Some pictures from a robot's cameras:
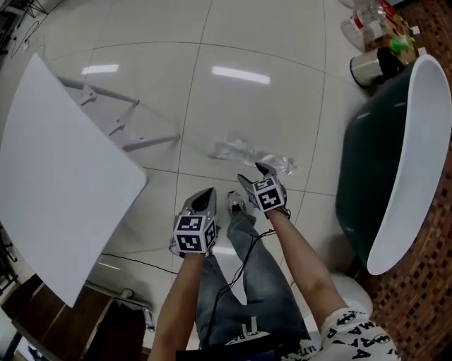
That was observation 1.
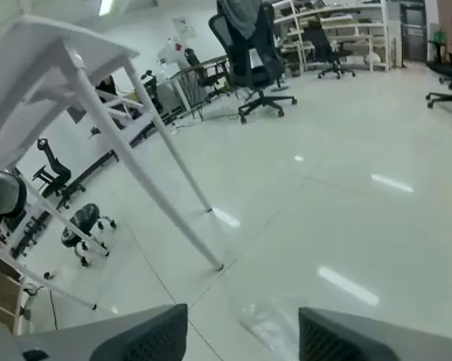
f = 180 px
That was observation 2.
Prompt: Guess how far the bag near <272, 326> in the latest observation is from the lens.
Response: 34 cm

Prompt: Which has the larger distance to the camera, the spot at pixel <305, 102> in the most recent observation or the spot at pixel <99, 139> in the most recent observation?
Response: the spot at pixel <99, 139> in the most recent observation

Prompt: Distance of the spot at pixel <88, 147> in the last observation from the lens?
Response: 320 cm

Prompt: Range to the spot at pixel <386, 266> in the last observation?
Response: 34 cm

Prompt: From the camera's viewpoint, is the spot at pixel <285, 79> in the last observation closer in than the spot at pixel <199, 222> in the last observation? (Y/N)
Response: N

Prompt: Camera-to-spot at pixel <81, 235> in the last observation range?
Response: 77 cm

